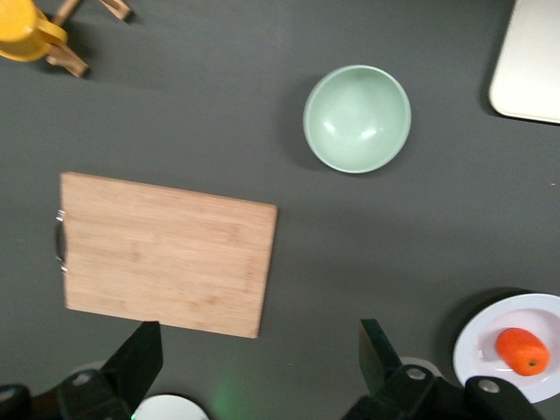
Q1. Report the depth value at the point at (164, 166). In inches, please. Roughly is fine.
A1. 20 in or so.

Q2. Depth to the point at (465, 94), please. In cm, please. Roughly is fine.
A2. About 48 cm from the camera.

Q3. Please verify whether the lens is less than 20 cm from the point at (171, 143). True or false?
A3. False.

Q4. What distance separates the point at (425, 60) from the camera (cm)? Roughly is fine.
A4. It's roughly 47 cm from the lens.

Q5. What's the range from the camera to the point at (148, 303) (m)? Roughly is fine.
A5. About 0.57 m from the camera.

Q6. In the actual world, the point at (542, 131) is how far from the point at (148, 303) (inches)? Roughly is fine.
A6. About 26 in, straight-line.

